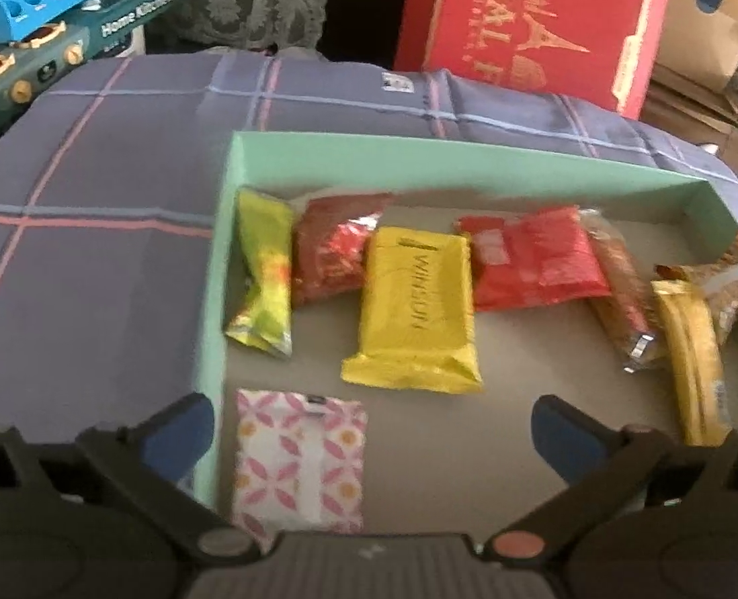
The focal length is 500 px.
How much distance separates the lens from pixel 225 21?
855mm

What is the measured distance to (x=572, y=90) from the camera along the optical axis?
57.5 centimetres

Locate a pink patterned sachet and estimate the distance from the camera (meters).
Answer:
(301, 463), 0.218 meters

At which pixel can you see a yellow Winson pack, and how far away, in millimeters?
(415, 309), 265 millimeters

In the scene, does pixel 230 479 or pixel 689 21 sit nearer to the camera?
pixel 230 479

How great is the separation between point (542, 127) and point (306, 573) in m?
0.483

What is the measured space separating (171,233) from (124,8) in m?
0.611

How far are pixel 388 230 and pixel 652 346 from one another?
6.98 inches

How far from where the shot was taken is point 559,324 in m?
0.300

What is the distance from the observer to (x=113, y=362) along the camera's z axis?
246 millimetres

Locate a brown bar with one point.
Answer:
(623, 289)

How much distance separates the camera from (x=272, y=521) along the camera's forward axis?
0.653 feet

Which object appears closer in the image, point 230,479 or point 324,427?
point 230,479

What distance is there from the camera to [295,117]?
0.397 meters

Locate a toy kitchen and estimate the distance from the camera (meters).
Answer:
[50,1], 0.541 meters

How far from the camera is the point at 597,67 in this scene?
0.554m

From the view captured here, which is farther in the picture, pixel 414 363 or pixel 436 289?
pixel 436 289

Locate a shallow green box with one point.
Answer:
(224, 221)

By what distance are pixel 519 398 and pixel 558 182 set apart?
0.168 meters

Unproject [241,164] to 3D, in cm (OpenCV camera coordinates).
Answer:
(-8.1, -8.5, 30.1)

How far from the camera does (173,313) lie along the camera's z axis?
0.885 ft

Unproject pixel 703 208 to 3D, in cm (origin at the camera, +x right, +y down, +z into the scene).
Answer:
(28.8, -7.5, 35.6)

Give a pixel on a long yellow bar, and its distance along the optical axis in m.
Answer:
[694,356], 0.258 m
